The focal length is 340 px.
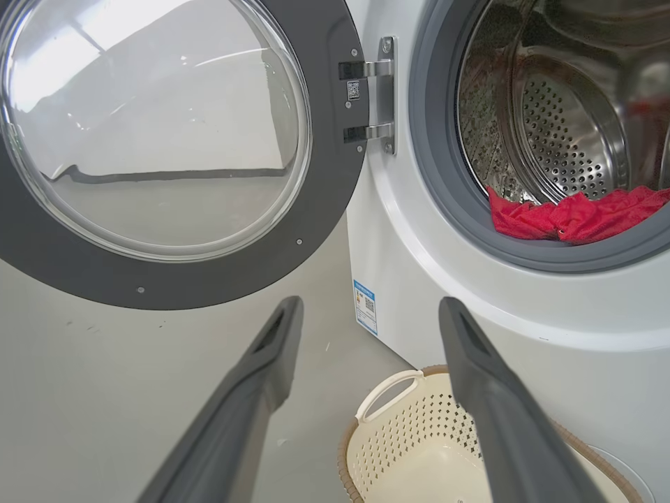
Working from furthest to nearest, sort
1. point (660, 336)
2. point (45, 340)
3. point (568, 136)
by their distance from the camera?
point (45, 340), point (568, 136), point (660, 336)

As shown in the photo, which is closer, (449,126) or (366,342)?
(449,126)

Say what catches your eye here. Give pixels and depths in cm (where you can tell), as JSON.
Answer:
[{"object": "machine", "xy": [542, 335], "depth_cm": 37.3}, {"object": "glossy clear glass door window", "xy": [151, 126]}]

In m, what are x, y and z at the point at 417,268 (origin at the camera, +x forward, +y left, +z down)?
(0.513, -0.123, 0.026)

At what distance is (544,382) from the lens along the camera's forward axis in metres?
0.384

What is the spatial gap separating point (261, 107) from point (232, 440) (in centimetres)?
40.8

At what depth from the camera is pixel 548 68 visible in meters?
0.628

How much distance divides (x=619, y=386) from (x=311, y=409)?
462 mm

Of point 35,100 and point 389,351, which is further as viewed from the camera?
point 389,351

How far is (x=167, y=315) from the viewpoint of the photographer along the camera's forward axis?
88.5 cm

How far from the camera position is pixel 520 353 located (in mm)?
401

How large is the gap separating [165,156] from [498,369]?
1.361ft

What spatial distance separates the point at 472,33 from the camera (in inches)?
17.05

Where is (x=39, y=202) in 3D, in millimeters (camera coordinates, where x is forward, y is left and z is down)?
(355, 293, -48)

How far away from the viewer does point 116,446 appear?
22.39 inches

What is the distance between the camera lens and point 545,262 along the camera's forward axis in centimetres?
35.9

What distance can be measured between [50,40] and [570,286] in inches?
21.80

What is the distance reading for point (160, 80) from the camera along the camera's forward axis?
0.368 m
